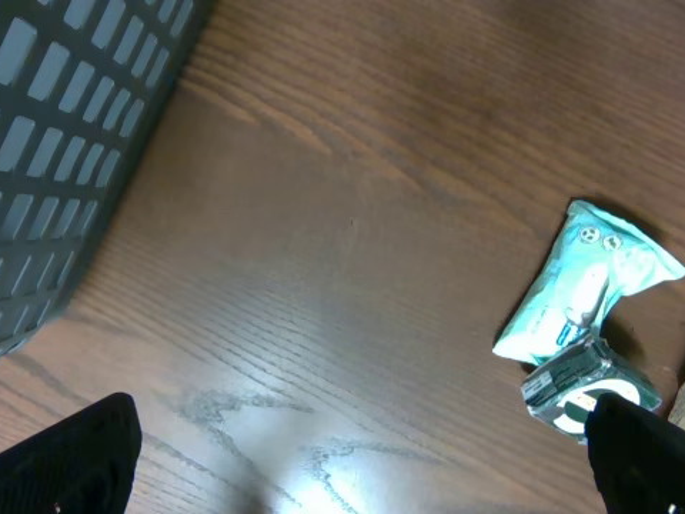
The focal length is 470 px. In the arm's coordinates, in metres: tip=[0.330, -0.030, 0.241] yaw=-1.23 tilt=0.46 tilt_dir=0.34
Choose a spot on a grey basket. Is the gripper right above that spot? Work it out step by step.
Grey basket: at (36, 77)
Where the gripper would land: (356, 304)
Gap right in the picture: about -0.140 m
Gap up in the picture: about 0.111 m
Picture right, in the arm's axes = (cos(yaw), sin(yaw)) = (cos(-1.23), sin(-1.23)) = (0.334, -0.942)
Picture up, in the arm's axes = (-sin(yaw), cos(yaw)) = (0.942, 0.334)
Move = gap right * picture right + gap up * picture up = -0.140 * (0.334, -0.942) + 0.111 * (0.942, 0.334) = (0.058, 0.169) m
Target = tip + move = (0.330, -0.030) + (0.058, 0.169) = (0.388, 0.139) m
Length of the move = sqrt(0.058^2 + 0.169^2) = 0.179 m
Lined up (within 0.02 m)? 0.179 >= 0.02, so no
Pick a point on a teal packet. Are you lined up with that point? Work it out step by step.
Teal packet: at (607, 263)
Where the gripper would land: (356, 304)
Gap right in the picture: about 0.169 m
Gap up in the picture: about 0.033 m
Picture right, in the arm's axes = (cos(yaw), sin(yaw)) = (cos(-1.23), sin(-1.23)) = (0.334, -0.942)
Picture up, in the arm's axes = (-sin(yaw), cos(yaw)) = (0.942, 0.334)
Move = gap right * picture right + gap up * picture up = 0.169 * (0.334, -0.942) + 0.033 * (0.942, 0.334) = (0.088, -0.148) m
Target = tip + move = (0.330, -0.030) + (0.088, -0.148) = (0.418, -0.178) m
Length of the move = sqrt(0.088^2 + (-0.148)^2) = 0.172 m
Lined up (within 0.02 m)? 0.172 >= 0.02, so no
